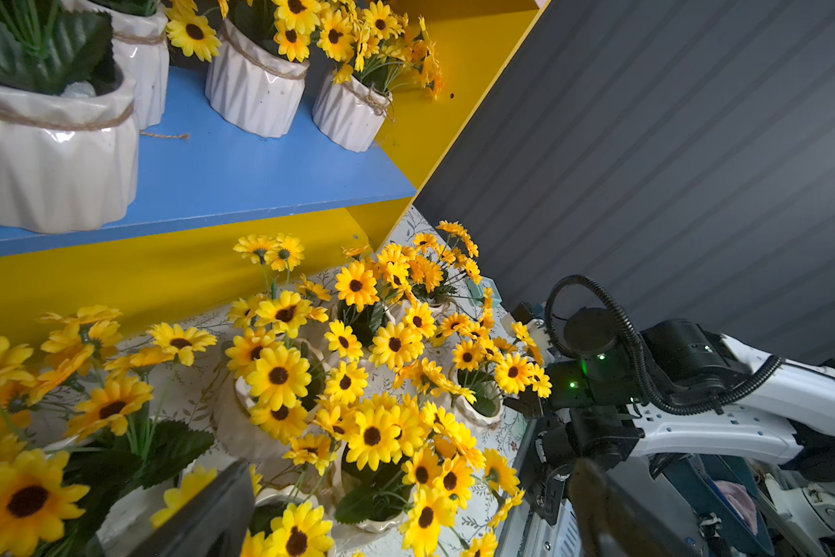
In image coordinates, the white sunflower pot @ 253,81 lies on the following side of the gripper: left.
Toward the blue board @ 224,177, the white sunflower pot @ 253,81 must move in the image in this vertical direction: down.
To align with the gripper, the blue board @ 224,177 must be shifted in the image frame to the right.
